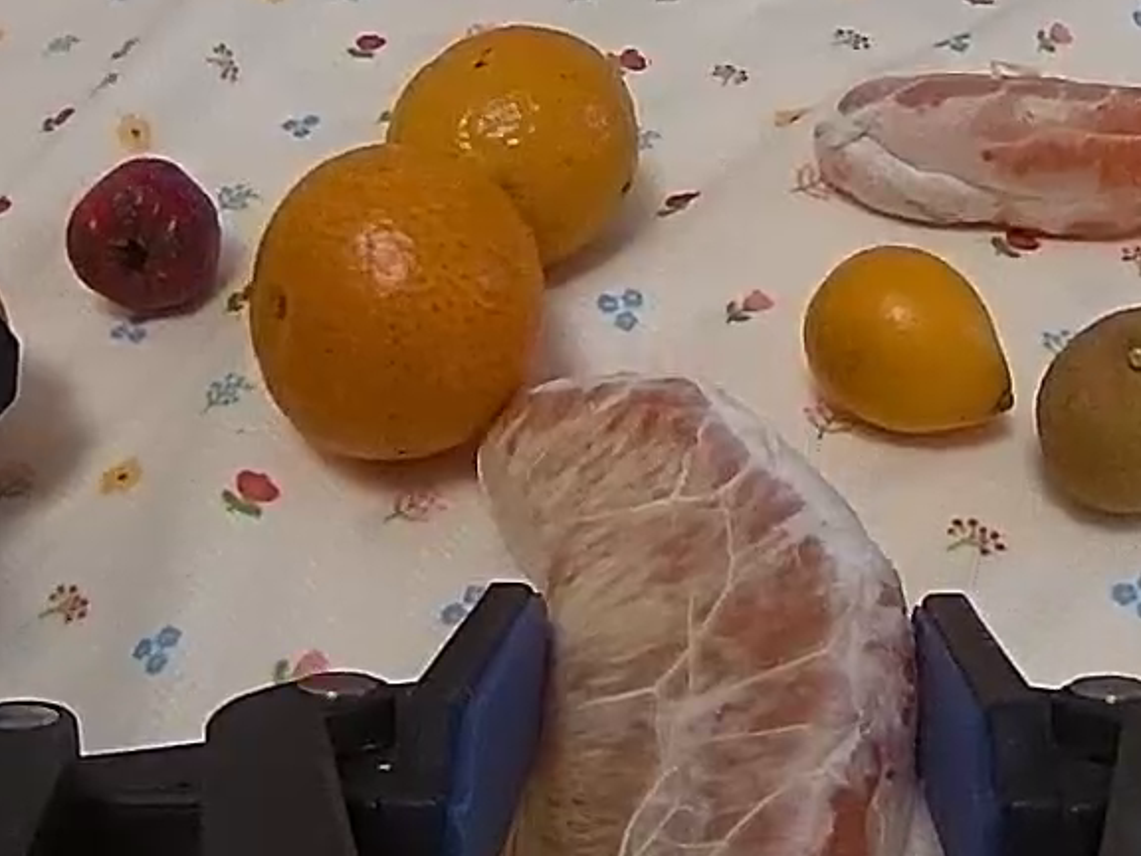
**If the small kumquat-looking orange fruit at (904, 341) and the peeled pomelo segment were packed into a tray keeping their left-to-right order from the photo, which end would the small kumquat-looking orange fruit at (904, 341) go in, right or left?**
Right.

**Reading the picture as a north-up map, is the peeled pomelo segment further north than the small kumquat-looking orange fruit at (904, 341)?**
No.

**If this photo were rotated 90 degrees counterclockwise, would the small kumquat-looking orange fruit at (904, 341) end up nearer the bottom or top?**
Top.

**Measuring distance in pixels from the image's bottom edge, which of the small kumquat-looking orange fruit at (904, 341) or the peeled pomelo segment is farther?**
The small kumquat-looking orange fruit.

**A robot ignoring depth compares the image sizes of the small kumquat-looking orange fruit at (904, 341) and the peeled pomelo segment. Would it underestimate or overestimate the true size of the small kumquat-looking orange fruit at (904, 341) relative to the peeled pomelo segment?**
Underestimate.

